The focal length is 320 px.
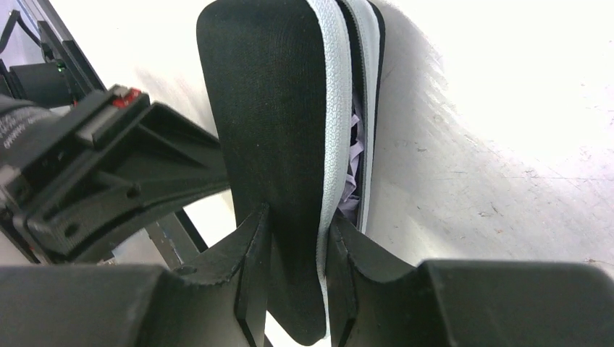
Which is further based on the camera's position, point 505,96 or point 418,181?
point 418,181

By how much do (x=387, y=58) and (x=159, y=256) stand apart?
47.5 centimetres

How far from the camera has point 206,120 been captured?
25.4 cm

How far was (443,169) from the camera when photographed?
13.6cm

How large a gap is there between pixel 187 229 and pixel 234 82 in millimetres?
293

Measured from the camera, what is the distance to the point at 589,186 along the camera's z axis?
0.341ft

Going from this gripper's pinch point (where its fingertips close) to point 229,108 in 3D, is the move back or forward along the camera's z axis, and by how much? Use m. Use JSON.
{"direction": "back", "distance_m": 0.019}

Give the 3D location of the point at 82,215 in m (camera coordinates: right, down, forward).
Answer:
(-0.108, 0.020, 0.151)

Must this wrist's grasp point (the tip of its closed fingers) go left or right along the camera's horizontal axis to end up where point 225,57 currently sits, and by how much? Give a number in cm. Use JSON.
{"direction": "left", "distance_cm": 2.7}

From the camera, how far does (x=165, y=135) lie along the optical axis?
20.4 centimetres

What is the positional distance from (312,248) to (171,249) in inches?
14.19

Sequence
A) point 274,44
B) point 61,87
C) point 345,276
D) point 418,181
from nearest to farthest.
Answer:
point 345,276 < point 274,44 < point 418,181 < point 61,87

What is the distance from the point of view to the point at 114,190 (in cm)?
16.0

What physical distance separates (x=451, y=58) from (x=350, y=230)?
0.249ft

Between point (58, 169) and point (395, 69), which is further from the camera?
point (58, 169)

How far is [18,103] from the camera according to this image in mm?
175

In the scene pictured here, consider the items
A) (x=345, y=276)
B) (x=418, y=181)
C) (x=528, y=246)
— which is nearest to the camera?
(x=345, y=276)

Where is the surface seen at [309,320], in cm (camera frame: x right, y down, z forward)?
(0.2, 7.4, 15.6)

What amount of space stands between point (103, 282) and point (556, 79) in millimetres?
129

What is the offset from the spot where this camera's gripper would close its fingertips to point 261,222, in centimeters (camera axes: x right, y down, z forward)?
(-1.3, 0.0, -3.4)

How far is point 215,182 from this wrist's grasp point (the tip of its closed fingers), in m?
0.075

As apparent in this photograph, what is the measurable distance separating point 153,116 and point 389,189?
0.152 meters

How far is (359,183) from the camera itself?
140mm

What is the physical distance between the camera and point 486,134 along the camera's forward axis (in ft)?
0.392

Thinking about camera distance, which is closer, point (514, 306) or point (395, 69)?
point (514, 306)

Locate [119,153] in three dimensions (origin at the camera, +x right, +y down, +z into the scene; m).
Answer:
(-0.105, -0.011, 0.177)

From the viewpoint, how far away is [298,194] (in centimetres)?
12.1
